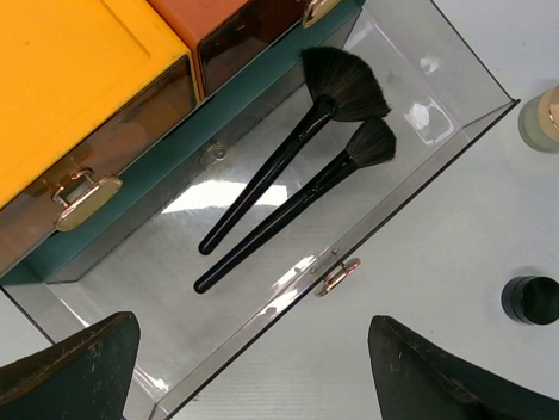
If a tool sweeps the gold knob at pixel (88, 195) leftward in the camera image, does the gold knob get closer to the black cap at pixel (533, 300)? no
Looking through the back of a transparency of this image, is the gold knob on the left or right of the black cap at pixel (533, 300)? right
Suppose we store range-from-camera for the gold knob and the black cap at pixel (533, 300). Which gets the maximum of the two ranges, the gold knob or the black cap at pixel (533, 300)? the black cap
For an observer way out past the gold knob and the black cap at pixel (533, 300), facing the camera, which would be the background object, the black cap at pixel (533, 300) or the gold knob? the gold knob
If the photo is trimmed a little at a time from the top, which of the gold knob or the black cap at pixel (533, 300) gets cut off first? the gold knob
